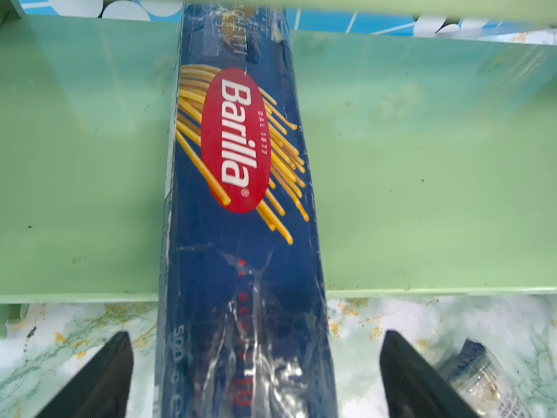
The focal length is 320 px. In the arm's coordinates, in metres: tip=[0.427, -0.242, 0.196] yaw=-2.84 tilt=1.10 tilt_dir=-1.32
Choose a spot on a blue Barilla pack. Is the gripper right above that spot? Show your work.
Blue Barilla pack: pixel (240, 142)
Going straight down, the gripper lands at: (245, 354)
Gap right in the image ~ -0.004 m
Gap up in the image ~ 0.080 m
Image right, in the arm's axes = (cos(yaw), sin(yaw)) = (cos(-2.84), sin(-2.84)) = (-0.955, -0.297)
Image up, in the arm's axes = (-sin(yaw), cos(yaw)) = (0.297, -0.955)
Move = gap right * image right + gap up * image up = -0.004 * (-0.955, -0.297) + 0.080 * (0.297, -0.955) = (0.028, -0.075) m
New position = tip + move = (0.427, -0.242) + (0.028, -0.075) = (0.455, -0.317) m
Length of the move = sqrt(0.028**2 + (-0.075)**2) = 0.080 m
Lined up (within 0.02 m)? 0.080 >= 0.02, so no
